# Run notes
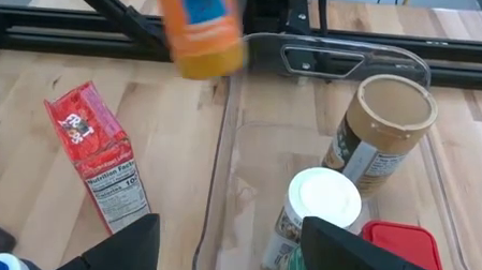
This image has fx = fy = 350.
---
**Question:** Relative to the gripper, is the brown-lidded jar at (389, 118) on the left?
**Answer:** No.

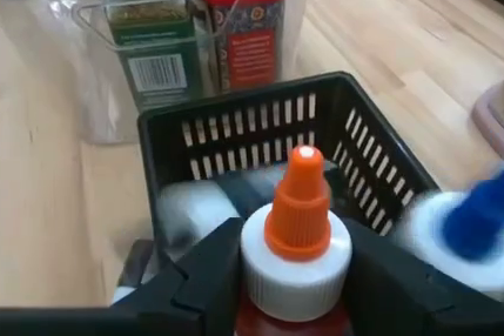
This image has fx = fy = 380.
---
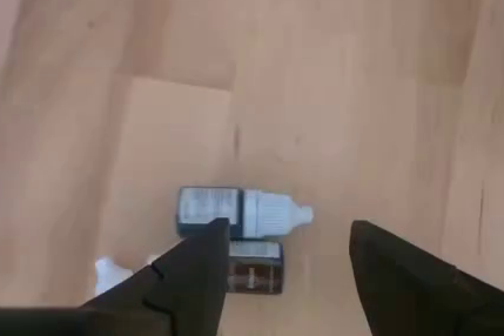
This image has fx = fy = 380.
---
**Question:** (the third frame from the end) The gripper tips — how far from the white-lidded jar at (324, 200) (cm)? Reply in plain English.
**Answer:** Measured at the fingertips, my distance to the white-lidded jar at (324, 200) is 12.1 centimeters.

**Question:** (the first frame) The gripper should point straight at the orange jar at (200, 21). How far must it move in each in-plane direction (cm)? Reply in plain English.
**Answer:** In the plane normal to the approach direction, the tool must move to align with the orange jar at (200, 21) by 1.4 centimeters to the left and 6.4 centimeters up.

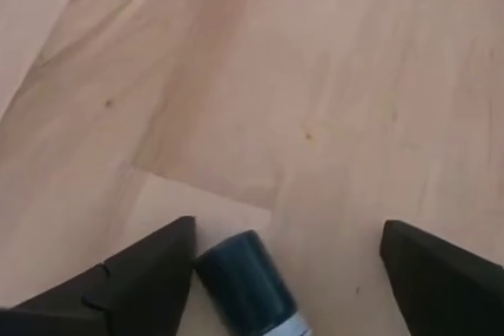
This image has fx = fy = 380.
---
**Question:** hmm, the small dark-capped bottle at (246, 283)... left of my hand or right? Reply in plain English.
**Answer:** To bring the tool in line with the small dark-capped bottle at (246, 283), nudge it left.

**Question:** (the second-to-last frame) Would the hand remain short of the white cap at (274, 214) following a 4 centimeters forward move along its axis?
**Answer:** No.

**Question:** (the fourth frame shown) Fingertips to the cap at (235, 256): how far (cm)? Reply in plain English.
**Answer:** Straight-line range from the fingertips to the cap at (235, 256): 2.4 centimeters.

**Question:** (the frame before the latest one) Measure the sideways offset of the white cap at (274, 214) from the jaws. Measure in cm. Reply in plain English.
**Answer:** To be in line with the white cap at (274, 214), the fingertips should slide 0.6 centimeters to the left.

